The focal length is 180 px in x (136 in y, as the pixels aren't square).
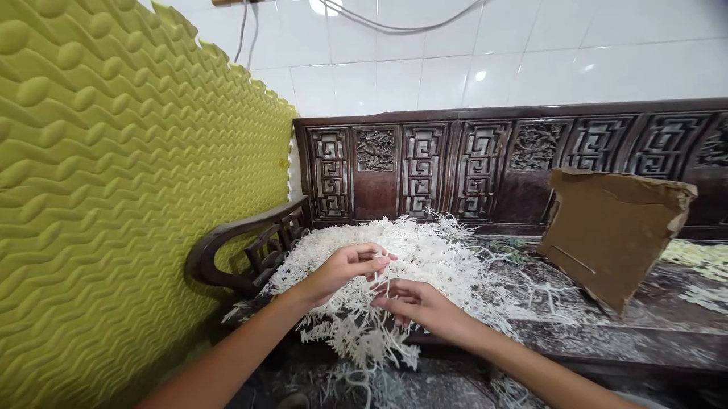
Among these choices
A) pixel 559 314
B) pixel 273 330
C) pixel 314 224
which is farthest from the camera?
pixel 314 224

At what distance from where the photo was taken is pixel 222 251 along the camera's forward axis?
478 millimetres

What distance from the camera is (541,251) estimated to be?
639 mm

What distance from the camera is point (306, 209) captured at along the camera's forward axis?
81.3cm

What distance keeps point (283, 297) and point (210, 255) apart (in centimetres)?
26.1

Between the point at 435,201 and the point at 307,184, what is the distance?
22.09 inches

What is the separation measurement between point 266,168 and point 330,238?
40.8 cm

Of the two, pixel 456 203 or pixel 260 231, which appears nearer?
pixel 260 231

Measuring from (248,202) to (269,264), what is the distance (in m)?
0.258

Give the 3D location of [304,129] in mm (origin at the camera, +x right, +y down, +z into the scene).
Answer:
(-229, -403, 706)

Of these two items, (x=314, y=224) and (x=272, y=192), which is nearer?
(x=272, y=192)

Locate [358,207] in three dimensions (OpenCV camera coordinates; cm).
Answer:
(-1.9, 0.7, 80.6)

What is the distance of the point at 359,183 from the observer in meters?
0.753

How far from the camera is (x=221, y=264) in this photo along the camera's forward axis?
1.583ft

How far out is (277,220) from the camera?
59.2 cm

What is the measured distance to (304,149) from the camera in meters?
0.730

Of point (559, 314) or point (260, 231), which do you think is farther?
point (260, 231)

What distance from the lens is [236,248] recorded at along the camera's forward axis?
1.783 ft

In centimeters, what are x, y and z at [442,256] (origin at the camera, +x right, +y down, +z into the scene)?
(23.0, 19.0, 51.5)

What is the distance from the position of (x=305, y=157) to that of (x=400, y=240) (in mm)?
580

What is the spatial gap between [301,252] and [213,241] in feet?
1.083

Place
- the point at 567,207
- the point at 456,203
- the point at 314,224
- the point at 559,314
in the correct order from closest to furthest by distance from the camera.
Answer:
the point at 559,314
the point at 567,207
the point at 456,203
the point at 314,224

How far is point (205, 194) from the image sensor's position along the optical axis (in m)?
0.348
